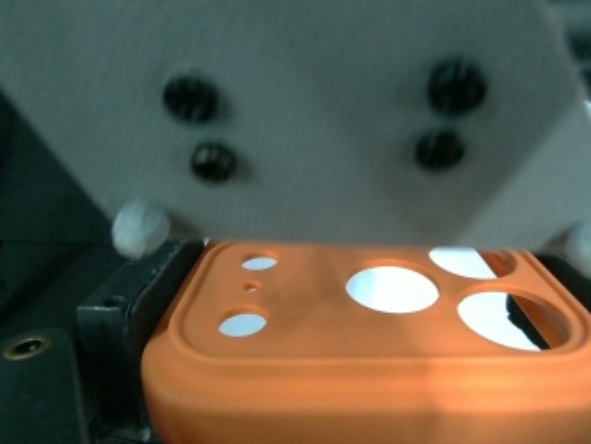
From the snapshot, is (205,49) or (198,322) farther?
(198,322)

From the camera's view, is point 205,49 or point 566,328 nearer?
point 205,49

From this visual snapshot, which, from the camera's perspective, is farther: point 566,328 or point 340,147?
point 566,328

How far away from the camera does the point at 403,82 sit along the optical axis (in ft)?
0.107

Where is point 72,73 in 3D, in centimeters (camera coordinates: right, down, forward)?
(-1.8, -1.2, 3.4)

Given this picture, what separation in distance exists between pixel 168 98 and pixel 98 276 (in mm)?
264

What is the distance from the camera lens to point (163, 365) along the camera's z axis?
0.068 meters

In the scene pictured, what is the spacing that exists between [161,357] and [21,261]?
227 mm

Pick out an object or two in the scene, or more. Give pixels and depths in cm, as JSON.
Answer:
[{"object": "case", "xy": [375, 369], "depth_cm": 6.2}]

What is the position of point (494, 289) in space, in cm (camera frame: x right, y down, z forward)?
(4.2, 1.4, 8.2)

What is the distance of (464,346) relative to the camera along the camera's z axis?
6.5 centimetres

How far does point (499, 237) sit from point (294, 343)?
0.040m

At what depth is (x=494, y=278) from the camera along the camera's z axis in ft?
0.279

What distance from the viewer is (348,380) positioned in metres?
0.061

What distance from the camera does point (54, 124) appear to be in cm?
3.7

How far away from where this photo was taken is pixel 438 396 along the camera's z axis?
59 millimetres

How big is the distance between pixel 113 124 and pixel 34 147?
27.1cm

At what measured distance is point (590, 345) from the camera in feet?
0.211
